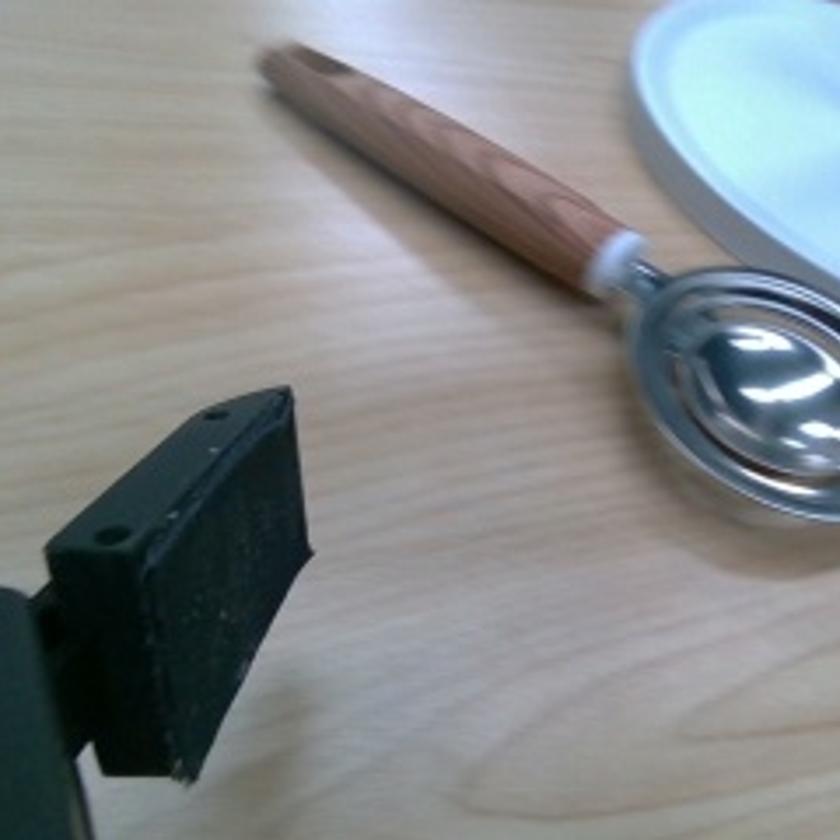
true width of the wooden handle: 0.019 meters.
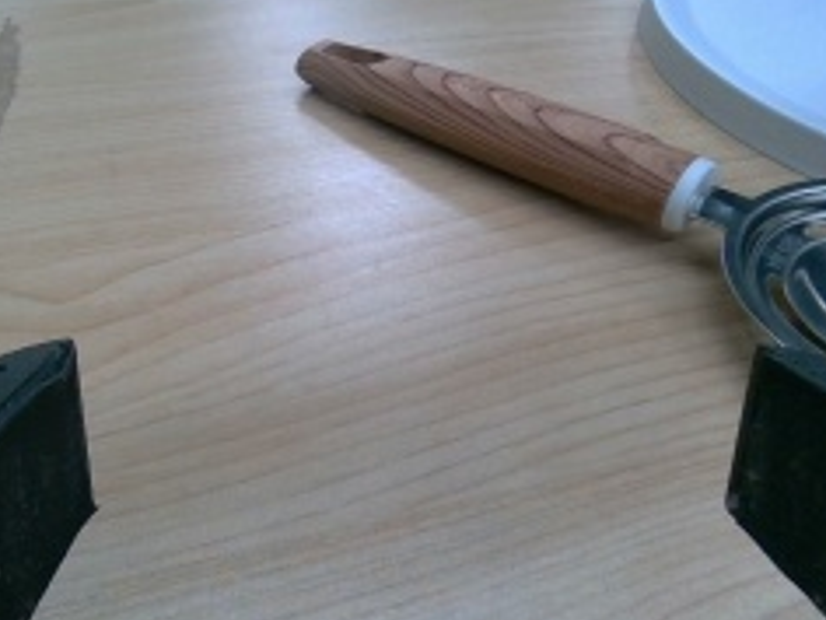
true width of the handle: 0.019 meters.
